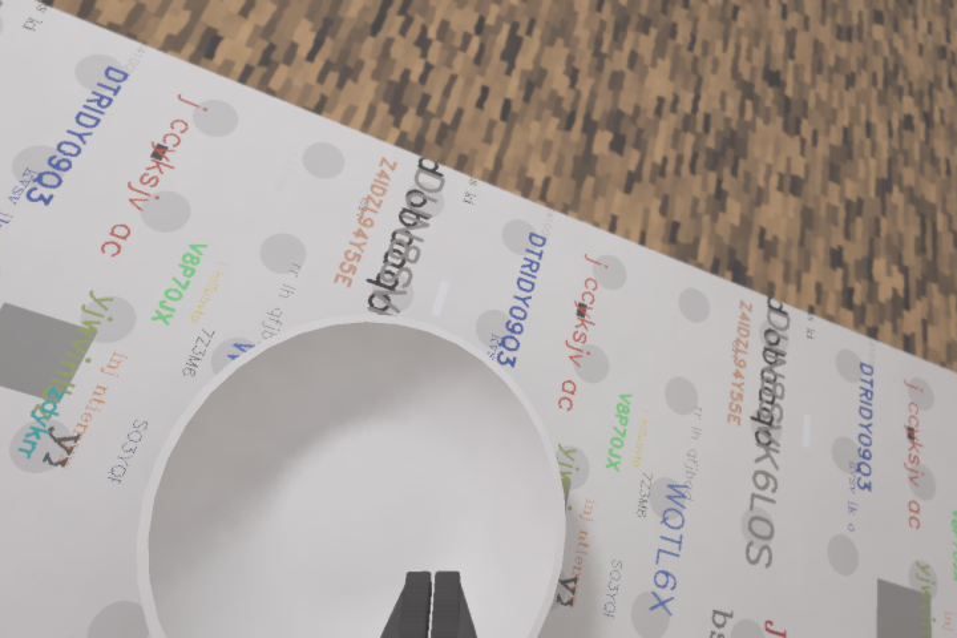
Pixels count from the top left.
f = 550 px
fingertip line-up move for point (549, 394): 0.047 m to the right and 0.021 m up
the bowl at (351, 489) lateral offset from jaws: 0.034 m to the left
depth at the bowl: 0.210 m
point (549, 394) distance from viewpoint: 0.247 m
